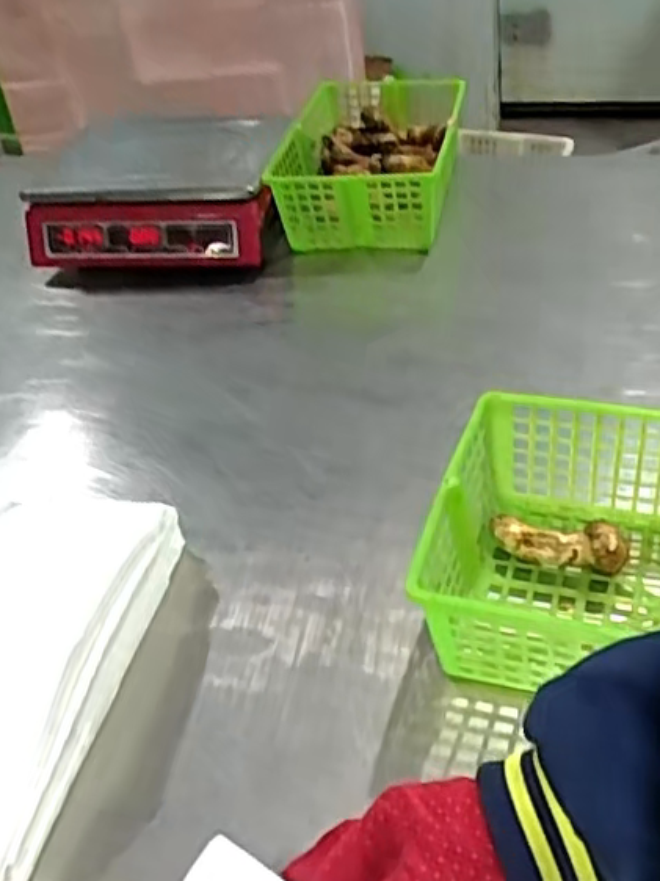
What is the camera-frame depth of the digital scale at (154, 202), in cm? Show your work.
Edges: (20, 197), (272, 195)
Physical size parallel to the image plane ≈ 32.6 cm
Size in the image = sqrt((272 - 20)^2 + (197 - 195)^2) = 252 px
Focal length ≈ 900 px
Depth = focal length * physical size / size in the image = 900 * 32.6 / 252 = 116.4 cm
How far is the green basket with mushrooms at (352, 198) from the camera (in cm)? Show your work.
Edges: (267, 166), (454, 165)
Physical size parallel to the image plane ≈ 25.8 cm
Size in the image = sqrt((454 - 267)^2 + (166 - 165)^2) = 187 px
Depth = focal length * physical size / size in the image = 900 * 25.8 / 187 = 124.2 cm
